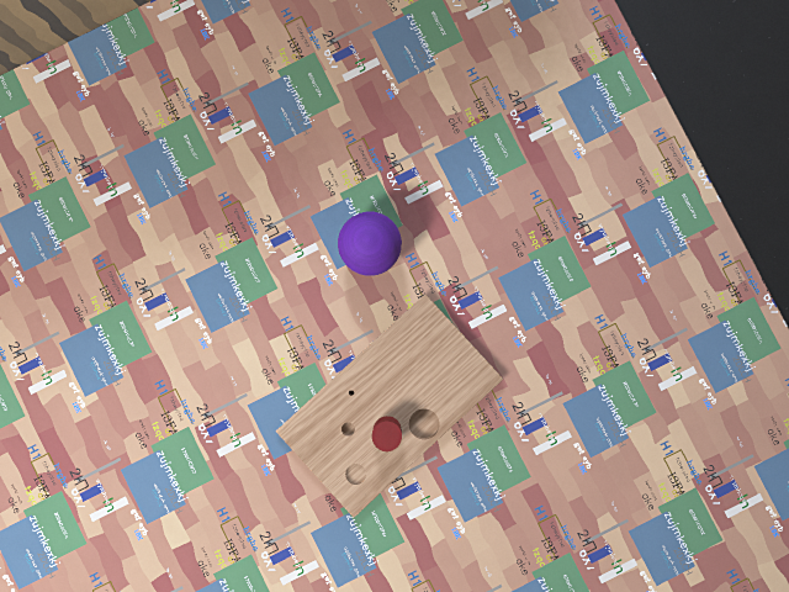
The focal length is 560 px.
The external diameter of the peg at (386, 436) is 1.2 in.
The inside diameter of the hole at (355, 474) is 0.9 in.
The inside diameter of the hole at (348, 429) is 0.6 in.
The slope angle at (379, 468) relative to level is 0°.
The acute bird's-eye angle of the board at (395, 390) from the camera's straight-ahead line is 49°.
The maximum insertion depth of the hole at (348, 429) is 0.3 in.
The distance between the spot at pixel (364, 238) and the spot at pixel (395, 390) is 6.6 in.
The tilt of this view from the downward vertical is 2°.
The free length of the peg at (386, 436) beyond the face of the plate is 1.2 in.
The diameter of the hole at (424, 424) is 1.3 in.
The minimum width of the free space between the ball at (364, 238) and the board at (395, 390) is 1.9 in.
